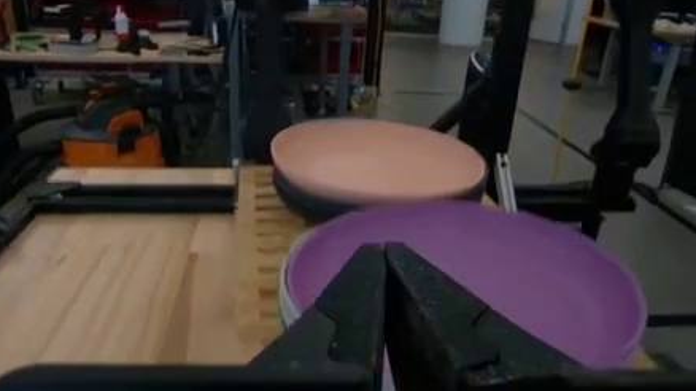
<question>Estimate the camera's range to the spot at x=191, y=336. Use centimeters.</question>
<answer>Estimated at 57.0 centimeters.</answer>
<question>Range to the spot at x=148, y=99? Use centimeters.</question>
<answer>Looks like 266.6 centimeters.</answer>
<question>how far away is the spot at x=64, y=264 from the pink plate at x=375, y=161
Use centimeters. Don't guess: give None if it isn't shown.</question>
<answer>Just about 46.2 centimeters.</answer>
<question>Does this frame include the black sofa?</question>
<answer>No</answer>
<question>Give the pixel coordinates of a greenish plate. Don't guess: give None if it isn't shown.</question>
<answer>None</answer>
